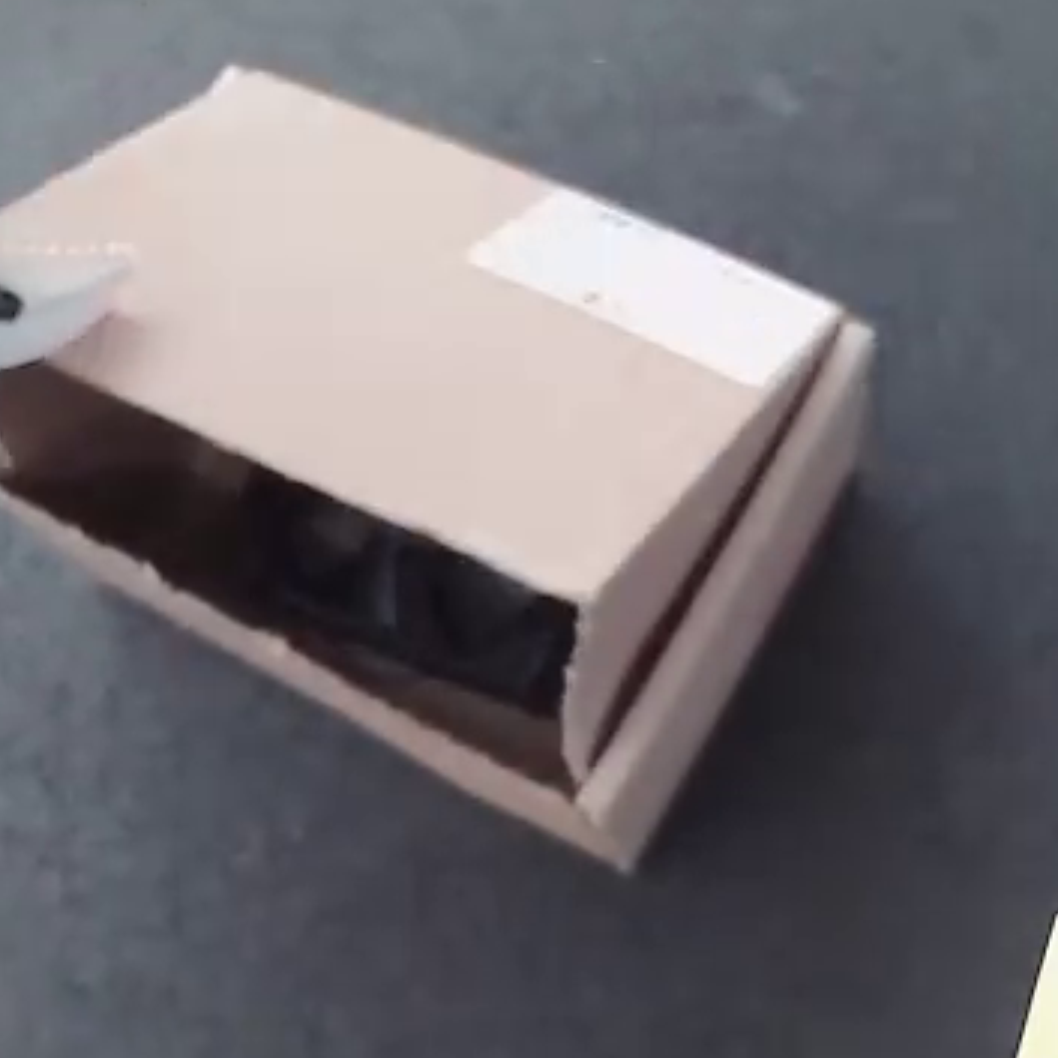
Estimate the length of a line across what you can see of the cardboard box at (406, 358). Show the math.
True span ≈ 13.7 cm
Edge pixels: (246, 659), (508, 167)
Span in pixels = √((508 − 246)² + (659 − 167)²) = 557 px
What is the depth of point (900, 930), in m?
0.403
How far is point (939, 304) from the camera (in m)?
0.440
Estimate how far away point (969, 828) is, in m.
0.406
